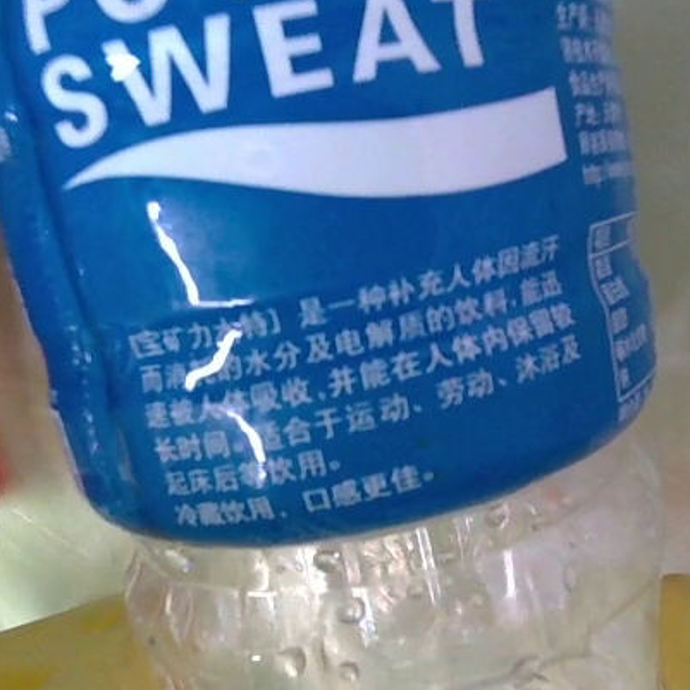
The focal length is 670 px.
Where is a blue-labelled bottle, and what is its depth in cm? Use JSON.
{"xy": [320, 246], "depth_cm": 5.7}
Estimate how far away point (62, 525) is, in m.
0.124
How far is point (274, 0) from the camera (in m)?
0.054
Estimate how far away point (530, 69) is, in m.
0.060
